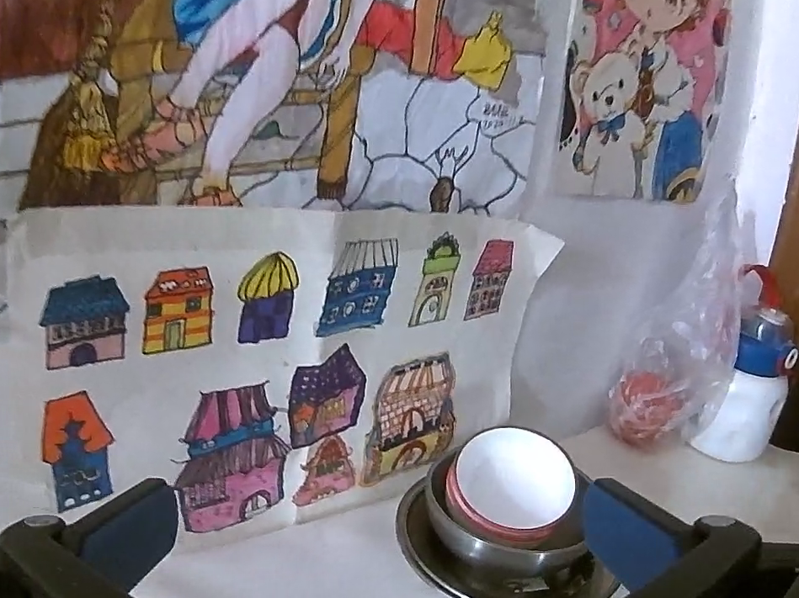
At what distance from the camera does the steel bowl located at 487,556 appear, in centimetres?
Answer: roughly 36.7 centimeters
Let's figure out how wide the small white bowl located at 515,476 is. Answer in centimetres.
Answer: roughly 8.4 centimeters
